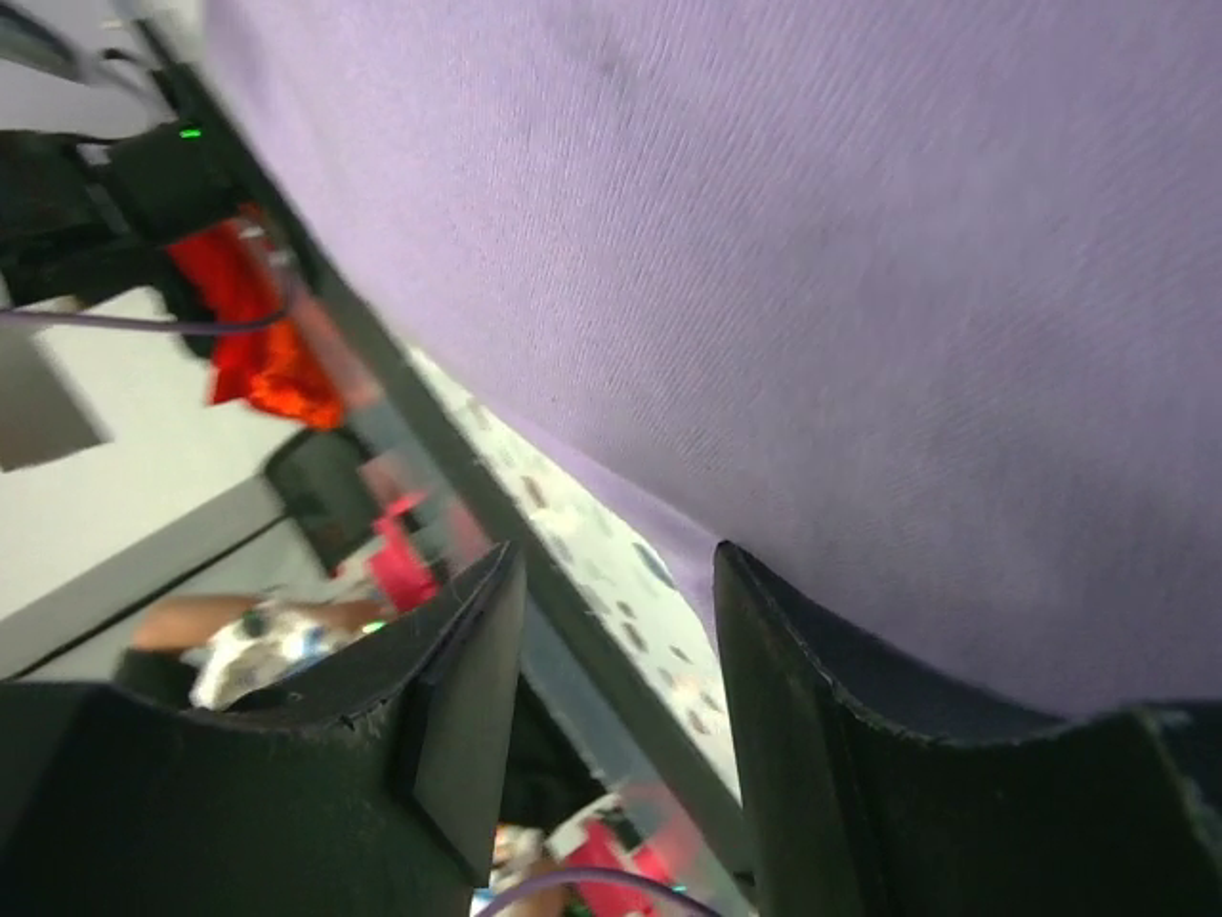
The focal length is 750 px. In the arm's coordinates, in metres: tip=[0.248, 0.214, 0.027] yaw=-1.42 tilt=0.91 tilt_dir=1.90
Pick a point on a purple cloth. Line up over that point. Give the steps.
Purple cloth: pixel (846, 281)
Going straight down, the gripper lands at: (694, 506)
Offset right in the image ≈ 0.017 m
Offset up in the image ≈ 0.075 m
Image right, in the arm's axes = (cos(yaw), sin(yaw)) = (cos(-1.42), sin(-1.42)) = (0.150, -0.989)
Image up, in the arm's axes = (-sin(yaw), cos(yaw)) = (0.989, 0.150)
Move = offset right · image right + offset up · image up = 0.017 · (0.150, -0.989) + 0.075 · (0.989, 0.150) = (0.077, -0.006) m
Goal = tip + move = (0.248, 0.214) + (0.077, -0.006) = (0.325, 0.208) m
Distance to move = √(0.077² + (-0.006)²) = 0.077 m
Lined up already (within 0.02 m)? 0.077 ≥ 0.02, so no
